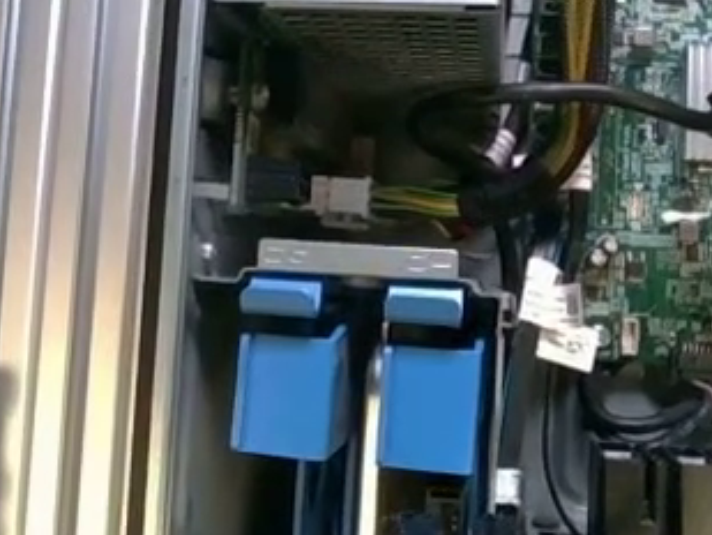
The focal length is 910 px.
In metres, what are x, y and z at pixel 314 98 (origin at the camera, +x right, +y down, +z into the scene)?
(-0.012, -0.047, 0.251)

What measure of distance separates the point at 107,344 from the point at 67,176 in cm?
7.3

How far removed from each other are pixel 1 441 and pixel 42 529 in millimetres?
40

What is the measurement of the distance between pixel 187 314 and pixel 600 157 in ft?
0.606

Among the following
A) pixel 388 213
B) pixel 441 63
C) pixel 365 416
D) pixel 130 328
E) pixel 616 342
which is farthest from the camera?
pixel 130 328

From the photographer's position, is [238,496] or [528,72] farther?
[528,72]

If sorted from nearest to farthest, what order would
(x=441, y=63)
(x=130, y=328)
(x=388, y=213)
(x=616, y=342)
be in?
(x=441, y=63), (x=388, y=213), (x=616, y=342), (x=130, y=328)

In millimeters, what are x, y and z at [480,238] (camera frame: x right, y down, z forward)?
(41, -10, 302)

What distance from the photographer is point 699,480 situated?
24.8 cm

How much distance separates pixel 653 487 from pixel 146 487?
139 millimetres

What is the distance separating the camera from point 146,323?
19.4 centimetres

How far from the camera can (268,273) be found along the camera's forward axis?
0.204m

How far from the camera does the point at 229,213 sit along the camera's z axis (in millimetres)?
221

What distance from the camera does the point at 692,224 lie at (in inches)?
12.55

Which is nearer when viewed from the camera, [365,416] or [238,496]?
[365,416]

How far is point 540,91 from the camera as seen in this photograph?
24.7 cm

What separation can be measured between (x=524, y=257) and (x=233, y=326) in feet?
0.355

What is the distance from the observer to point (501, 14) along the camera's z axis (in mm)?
198

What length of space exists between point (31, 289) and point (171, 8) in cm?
22.4

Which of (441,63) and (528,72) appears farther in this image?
(528,72)

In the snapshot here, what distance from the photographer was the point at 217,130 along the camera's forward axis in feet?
0.701

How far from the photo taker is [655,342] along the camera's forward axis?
32.3cm

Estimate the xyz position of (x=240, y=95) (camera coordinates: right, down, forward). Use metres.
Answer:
(-0.028, -0.042, 0.218)
